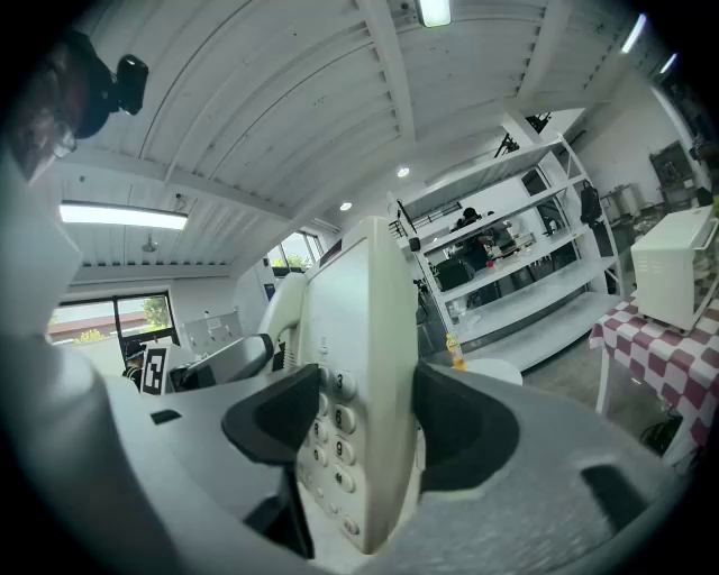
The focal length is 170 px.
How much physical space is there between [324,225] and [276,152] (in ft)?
21.134

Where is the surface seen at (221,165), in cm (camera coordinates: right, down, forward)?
(-133.8, -113.8, 115.6)

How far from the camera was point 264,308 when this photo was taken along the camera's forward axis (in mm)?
3539

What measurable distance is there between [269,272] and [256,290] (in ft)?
2.365

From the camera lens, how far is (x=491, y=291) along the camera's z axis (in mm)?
1965

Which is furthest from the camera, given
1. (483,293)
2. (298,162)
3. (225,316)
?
(225,316)

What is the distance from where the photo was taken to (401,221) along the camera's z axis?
1.318 meters

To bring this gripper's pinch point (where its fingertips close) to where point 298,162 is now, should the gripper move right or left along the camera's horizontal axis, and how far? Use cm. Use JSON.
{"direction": "left", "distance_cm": 69.7}

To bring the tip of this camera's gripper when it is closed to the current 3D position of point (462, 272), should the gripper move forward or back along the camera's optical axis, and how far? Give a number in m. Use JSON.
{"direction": "forward", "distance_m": 1.240}

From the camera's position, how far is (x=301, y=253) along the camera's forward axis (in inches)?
247.10

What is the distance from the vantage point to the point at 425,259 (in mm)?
1273

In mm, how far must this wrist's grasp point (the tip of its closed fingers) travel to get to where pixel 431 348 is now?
2259

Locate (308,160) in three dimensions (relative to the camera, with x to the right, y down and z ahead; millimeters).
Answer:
(-599, -1412, 1637)

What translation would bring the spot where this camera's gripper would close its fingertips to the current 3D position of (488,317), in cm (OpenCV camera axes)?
(114.4, 24.7, 118.8)

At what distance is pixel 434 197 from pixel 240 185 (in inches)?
80.96

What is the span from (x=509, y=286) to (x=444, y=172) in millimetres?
4833

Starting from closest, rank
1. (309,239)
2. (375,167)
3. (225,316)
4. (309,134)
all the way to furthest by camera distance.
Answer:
1. (309,134)
2. (375,167)
3. (225,316)
4. (309,239)

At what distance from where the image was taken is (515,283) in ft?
7.655

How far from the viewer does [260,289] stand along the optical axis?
143.72 inches

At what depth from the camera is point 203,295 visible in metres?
2.393

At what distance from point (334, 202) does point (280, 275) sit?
331.2 cm

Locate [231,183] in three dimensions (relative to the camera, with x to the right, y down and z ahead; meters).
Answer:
(-1.407, -1.094, 1.426)

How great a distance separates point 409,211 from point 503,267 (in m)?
0.977

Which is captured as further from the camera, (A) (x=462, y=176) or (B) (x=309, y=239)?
(B) (x=309, y=239)

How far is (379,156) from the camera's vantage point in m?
1.819

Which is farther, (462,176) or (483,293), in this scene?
(483,293)

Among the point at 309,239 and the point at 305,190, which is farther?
the point at 309,239
